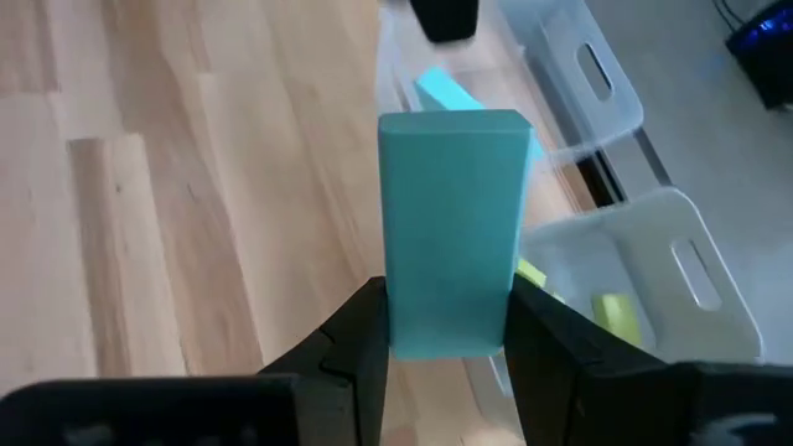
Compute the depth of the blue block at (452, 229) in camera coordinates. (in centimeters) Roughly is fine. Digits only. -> 9
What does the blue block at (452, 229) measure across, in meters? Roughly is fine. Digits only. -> 0.03
